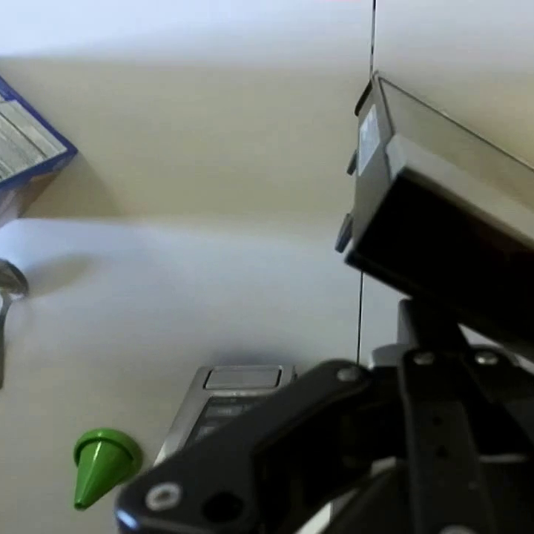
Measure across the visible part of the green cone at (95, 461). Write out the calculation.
Actual size ≈ 6.2 cm
Edge pixels: (80, 438), (113, 486)
Size in the image = √((113 − 80)² + (486 − 438)²) = 58 px
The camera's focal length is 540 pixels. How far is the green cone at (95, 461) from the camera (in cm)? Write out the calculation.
Depth = focal length × actual size / size in the image = 540 × 6.2 / 58 = 57.7 cm
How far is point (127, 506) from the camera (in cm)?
8.2
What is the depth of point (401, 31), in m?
0.389
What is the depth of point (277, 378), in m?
0.470
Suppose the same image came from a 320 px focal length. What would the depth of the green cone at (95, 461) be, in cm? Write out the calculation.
Depth = focal length × actual size / size in the image = 320 × 6.2 / 58 = 34.2 cm
